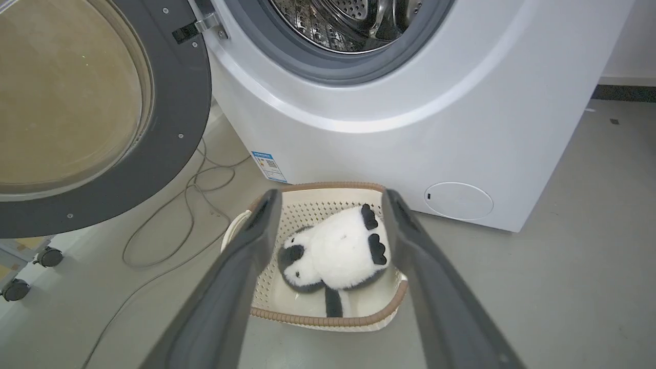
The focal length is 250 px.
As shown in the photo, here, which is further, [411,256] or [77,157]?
[77,157]

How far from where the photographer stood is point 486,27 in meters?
0.266

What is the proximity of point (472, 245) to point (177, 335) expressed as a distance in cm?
55.0

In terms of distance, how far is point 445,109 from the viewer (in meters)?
0.338

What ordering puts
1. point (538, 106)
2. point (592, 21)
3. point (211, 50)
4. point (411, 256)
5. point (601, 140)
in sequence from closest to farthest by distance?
point (411, 256), point (592, 21), point (538, 106), point (211, 50), point (601, 140)

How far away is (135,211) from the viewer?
86.4 centimetres

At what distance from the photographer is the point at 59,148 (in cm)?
34.5

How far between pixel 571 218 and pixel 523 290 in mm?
193

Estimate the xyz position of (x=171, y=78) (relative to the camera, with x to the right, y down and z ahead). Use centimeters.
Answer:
(-25.3, -16.9, 40.2)

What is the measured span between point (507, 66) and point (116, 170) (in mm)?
587

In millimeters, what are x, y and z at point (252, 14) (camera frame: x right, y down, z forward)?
(-118, -266, 392)

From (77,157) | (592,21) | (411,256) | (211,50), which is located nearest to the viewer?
(411,256)

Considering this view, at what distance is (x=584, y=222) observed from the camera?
0.463 meters

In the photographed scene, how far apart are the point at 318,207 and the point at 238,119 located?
0.889ft

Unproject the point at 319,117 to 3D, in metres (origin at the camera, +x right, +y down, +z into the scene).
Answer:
(-0.015, -0.123, 0.472)

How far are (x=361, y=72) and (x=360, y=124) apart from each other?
91mm

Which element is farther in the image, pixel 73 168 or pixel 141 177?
pixel 141 177

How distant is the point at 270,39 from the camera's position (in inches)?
15.95

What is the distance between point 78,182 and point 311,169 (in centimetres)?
41.3

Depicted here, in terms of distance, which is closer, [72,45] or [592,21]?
[592,21]

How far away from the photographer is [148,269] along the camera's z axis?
668 mm

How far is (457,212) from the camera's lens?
48.7 centimetres

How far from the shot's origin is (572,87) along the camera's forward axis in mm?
255
